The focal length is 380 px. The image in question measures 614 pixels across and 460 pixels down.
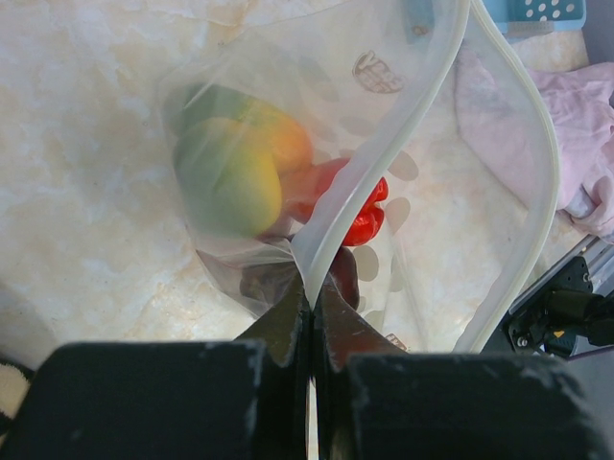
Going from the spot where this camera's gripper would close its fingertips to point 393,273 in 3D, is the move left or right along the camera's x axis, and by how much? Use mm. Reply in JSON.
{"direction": "right", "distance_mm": 94}

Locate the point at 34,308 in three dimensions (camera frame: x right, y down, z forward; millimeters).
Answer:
(-215, 60, 287)

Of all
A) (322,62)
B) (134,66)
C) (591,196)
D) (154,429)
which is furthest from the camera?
(591,196)

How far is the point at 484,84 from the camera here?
0.460m

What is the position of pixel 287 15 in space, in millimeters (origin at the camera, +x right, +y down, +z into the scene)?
(-24, -210, 363)

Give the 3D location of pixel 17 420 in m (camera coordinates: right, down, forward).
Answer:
(-0.024, 0.016, 0.031)

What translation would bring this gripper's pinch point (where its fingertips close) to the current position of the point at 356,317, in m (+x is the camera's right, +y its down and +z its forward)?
(0.010, 0.003, -0.054)

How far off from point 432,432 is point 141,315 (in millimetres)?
335

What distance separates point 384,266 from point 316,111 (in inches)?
7.38

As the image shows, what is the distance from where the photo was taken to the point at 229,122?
0.323m

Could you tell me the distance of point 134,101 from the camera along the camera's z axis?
310 mm

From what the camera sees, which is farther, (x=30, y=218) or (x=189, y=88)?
(x=189, y=88)

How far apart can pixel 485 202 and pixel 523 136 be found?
3.65 inches

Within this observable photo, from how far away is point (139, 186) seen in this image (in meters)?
0.315

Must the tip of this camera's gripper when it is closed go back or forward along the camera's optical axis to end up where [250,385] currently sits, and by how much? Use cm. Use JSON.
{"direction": "back", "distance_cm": 11.5}

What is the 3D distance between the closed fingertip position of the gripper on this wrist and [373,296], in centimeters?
29.0

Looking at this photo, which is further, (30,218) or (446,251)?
(446,251)

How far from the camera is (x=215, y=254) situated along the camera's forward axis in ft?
1.076

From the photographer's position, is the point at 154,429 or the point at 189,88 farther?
the point at 189,88

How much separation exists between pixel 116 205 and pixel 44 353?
0.419 feet

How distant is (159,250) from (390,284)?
25.4cm

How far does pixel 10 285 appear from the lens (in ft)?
0.916

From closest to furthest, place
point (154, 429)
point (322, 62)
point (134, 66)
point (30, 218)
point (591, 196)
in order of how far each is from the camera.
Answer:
point (154, 429)
point (30, 218)
point (134, 66)
point (322, 62)
point (591, 196)

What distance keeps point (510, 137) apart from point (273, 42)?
308mm

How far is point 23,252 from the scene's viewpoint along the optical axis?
0.925 feet

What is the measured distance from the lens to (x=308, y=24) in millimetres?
373

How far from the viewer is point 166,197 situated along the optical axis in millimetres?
325
